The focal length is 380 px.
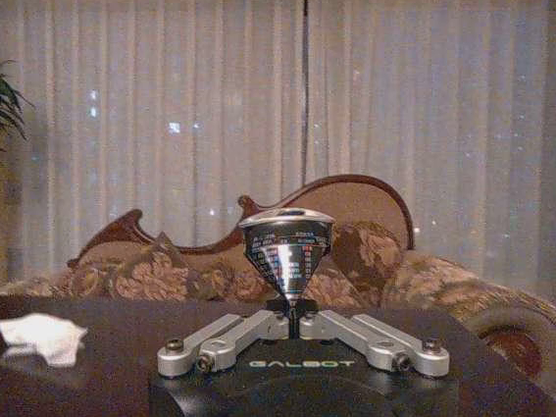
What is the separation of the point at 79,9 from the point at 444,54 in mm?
2396

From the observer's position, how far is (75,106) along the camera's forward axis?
2.539 m

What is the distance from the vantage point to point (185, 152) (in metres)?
2.517

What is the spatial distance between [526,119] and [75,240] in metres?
3.051

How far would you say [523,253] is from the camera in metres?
2.463

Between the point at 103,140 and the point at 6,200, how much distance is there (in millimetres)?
803

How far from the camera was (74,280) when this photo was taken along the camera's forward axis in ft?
5.448

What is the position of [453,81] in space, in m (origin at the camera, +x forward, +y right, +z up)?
(2.477, 1.120, 0.808)

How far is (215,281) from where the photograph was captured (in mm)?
1683

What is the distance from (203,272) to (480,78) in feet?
6.942

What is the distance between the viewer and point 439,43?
8.133 ft

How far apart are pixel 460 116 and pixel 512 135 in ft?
1.146

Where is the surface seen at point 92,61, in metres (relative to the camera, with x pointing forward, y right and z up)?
(2.525, -1.229, 0.976)

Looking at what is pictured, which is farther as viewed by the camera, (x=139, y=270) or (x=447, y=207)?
(x=447, y=207)

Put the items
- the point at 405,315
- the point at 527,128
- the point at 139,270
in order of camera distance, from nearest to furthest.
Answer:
the point at 405,315
the point at 139,270
the point at 527,128

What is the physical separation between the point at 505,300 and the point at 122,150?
2.325 meters

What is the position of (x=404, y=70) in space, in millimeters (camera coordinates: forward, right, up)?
(2489, 811, 888)

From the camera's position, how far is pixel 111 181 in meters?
2.546

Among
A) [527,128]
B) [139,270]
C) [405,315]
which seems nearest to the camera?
[405,315]

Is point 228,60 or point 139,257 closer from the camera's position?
point 139,257

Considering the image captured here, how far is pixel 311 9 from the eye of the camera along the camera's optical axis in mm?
2508

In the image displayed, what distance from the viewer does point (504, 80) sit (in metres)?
2.462
